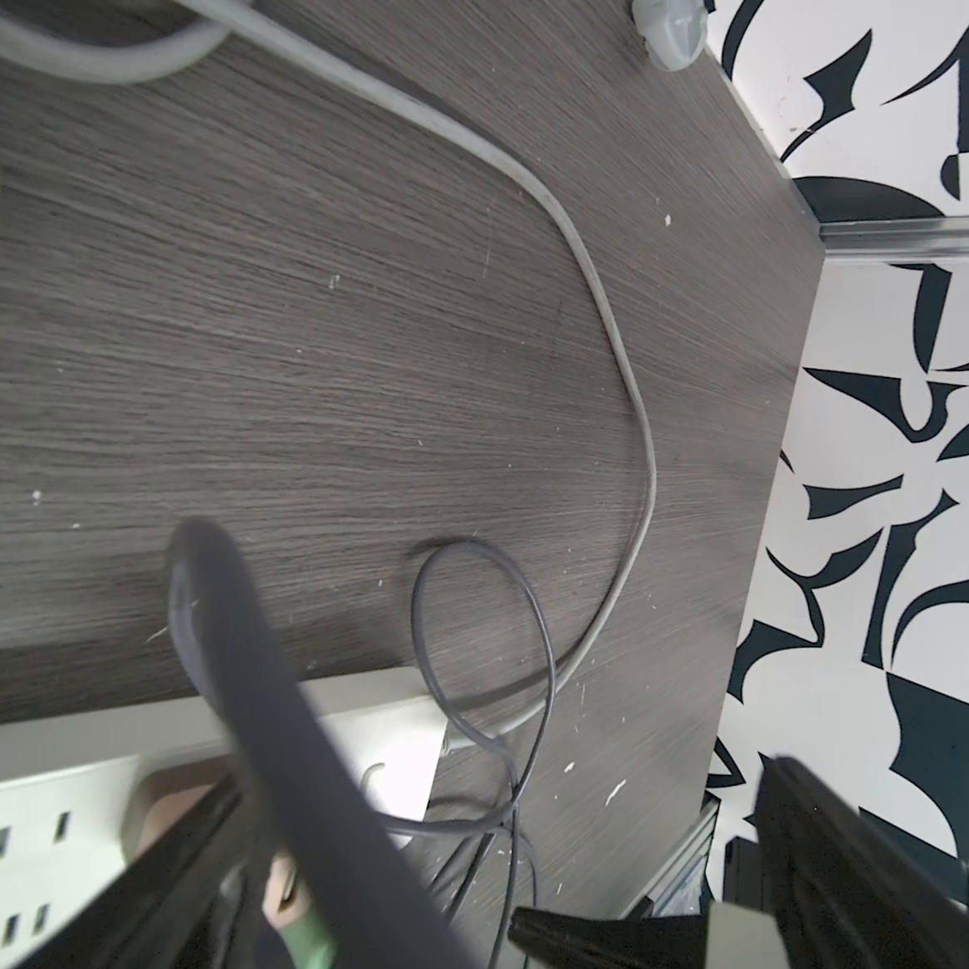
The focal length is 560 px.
- fingertip plane to the white power strip @ (x=7, y=804) (inches): 1
- sideways and up-down fingertip shift to the white power strip @ (x=7, y=804) (inches): 5 to the left and 2 down
